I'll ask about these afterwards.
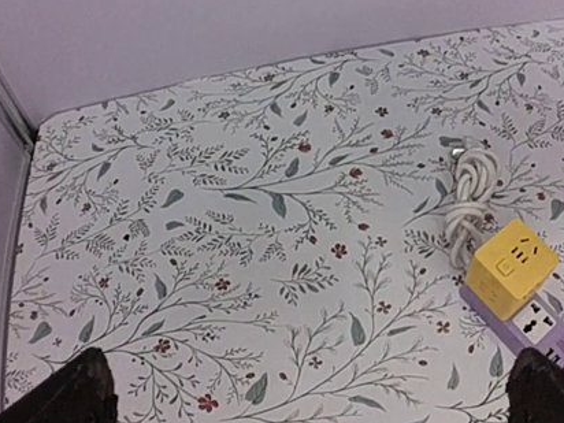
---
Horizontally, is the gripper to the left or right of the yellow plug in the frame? left
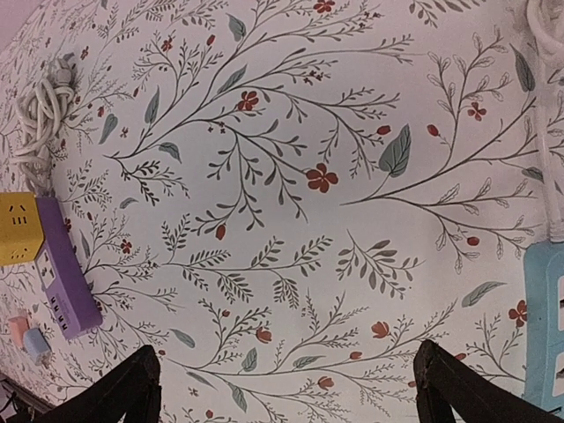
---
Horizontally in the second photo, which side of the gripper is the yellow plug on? left
